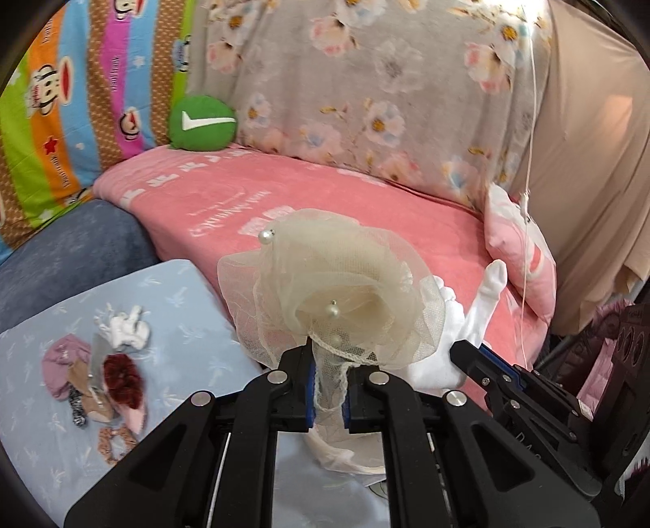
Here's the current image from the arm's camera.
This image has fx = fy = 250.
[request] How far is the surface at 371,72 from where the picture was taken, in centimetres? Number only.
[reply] 68.4
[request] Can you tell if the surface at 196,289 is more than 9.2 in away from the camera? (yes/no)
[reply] Yes.
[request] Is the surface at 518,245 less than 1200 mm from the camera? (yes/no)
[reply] Yes.
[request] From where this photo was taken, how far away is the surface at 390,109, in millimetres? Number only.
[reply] 750
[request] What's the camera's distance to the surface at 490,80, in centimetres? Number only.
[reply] 53.5
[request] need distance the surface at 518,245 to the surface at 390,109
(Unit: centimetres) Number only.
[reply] 62.3
